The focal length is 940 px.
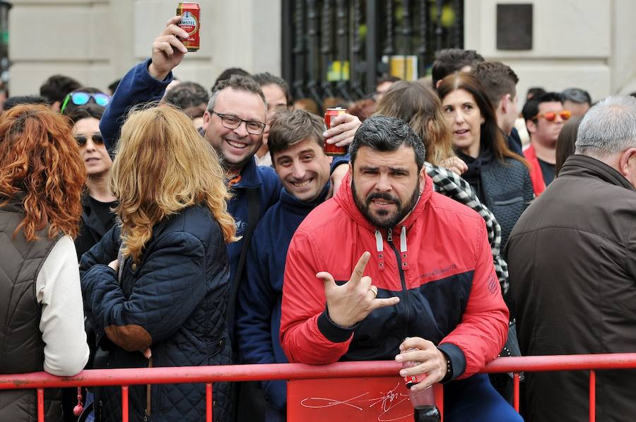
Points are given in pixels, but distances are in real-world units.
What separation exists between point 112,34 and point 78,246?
7545mm

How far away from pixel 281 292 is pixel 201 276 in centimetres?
65

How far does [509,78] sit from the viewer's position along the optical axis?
231 inches

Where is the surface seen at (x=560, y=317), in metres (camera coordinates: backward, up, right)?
(-3.91, -0.44, 1.01)

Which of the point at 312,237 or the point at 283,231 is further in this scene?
the point at 283,231

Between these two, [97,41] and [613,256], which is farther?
[97,41]

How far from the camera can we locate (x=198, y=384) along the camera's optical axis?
368cm

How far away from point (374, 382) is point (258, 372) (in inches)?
17.5

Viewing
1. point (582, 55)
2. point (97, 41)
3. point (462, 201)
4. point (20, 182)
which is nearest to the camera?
point (20, 182)

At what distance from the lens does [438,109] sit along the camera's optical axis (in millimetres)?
4703

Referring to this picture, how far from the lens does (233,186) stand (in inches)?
177

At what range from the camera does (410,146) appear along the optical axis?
3723 mm

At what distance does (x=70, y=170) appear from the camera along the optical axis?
3.53 meters

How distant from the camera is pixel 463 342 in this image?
3.53 m

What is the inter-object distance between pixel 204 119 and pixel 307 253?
4.35ft

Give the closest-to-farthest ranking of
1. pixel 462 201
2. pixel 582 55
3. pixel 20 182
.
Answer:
pixel 20 182
pixel 462 201
pixel 582 55

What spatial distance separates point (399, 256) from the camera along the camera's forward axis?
365 centimetres

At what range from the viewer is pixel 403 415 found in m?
3.62

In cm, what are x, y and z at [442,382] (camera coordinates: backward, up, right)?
(-347, -63, 46)

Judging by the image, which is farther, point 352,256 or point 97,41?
point 97,41

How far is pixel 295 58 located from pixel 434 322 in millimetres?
7719

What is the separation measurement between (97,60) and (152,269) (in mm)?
8879

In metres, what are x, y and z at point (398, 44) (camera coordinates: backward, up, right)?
(-10.32, 1.82, 0.89)
